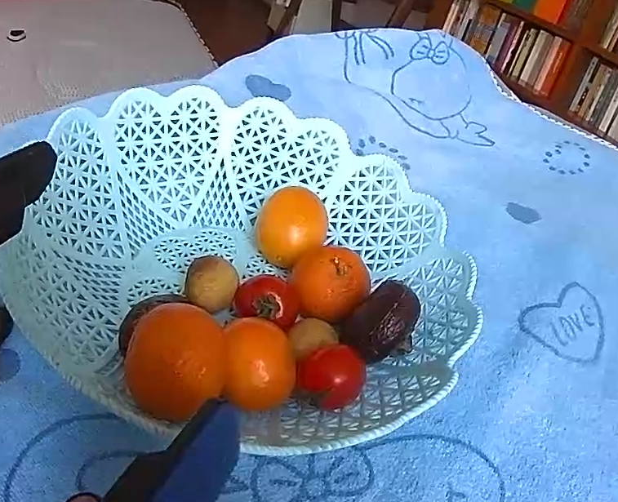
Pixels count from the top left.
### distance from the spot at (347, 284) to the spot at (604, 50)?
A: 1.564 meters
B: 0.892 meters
A: 1.564 meters

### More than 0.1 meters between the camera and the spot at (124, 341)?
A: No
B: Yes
B: Yes

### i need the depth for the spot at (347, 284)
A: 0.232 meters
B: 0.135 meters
A: 0.232 meters

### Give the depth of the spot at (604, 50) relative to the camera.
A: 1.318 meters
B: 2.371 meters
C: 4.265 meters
A: 1.318 meters

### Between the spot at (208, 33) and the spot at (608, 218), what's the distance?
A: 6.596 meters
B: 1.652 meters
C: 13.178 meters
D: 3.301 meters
D: 3.301 meters

